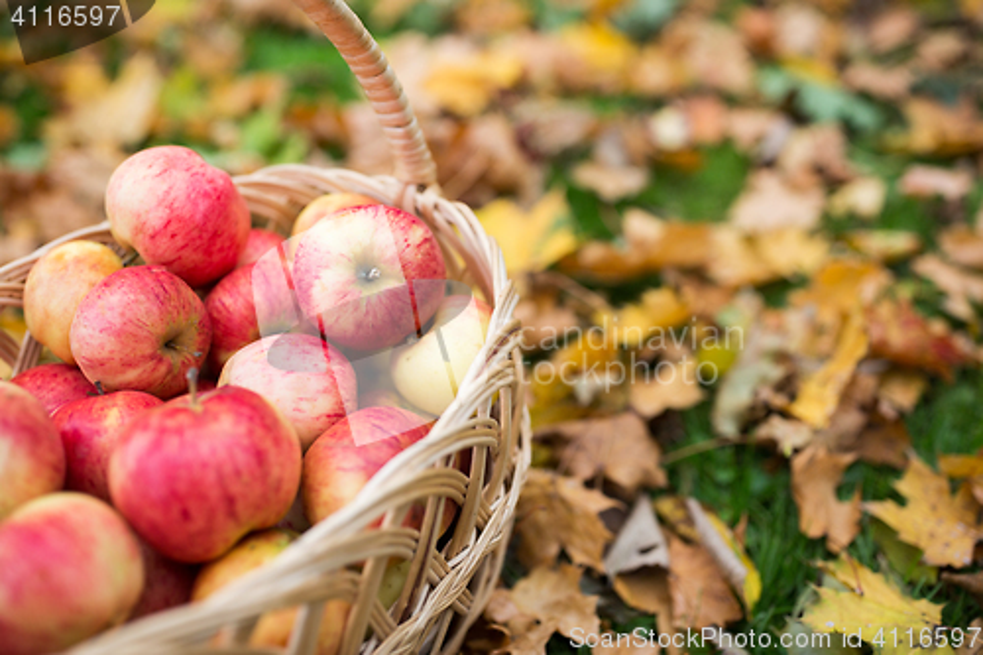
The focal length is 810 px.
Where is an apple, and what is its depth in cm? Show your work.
Position in the image: (205, 473)
Edge pixels: (116, 506), (295, 435)
Apparent size = sqrt((295 - 116)^2 + (506 - 435)^2) = 193 px
Real size: about 7.1 cm
Depth = focal length * real size / apparent size = 810 * 7.1 / 193 = 29.8 cm
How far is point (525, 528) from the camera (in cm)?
44.9
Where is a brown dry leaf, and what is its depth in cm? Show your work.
Position in the image: (610, 451)
Edge pixels: (539, 433), (663, 471)
Apparent size = sqrt((663 - 539)^2 + (471 - 433)^2) = 130 px
Real size: about 7.7 cm
Depth = focal length * real size / apparent size = 810 * 7.7 / 130 = 48.0 cm
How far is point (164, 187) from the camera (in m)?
0.398
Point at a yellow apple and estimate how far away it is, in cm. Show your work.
Position in the image: (63, 290)
Edge pixels: (38, 339), (89, 242)
Apparent size = sqrt((89 - 38)^2 + (339 - 242)^2) = 110 px
Real size: about 5.3 cm
Depth = focal length * real size / apparent size = 810 * 5.3 / 110 = 39.0 cm
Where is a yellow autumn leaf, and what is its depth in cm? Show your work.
Position in the image: (832, 376)
Edge pixels: (805, 421), (862, 321)
Apparent size = sqrt((862 - 805)^2 + (421 - 321)^2) = 115 px
Real size: about 7.0 cm
Depth = focal length * real size / apparent size = 810 * 7.0 / 115 = 49.3 cm
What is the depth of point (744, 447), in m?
0.499
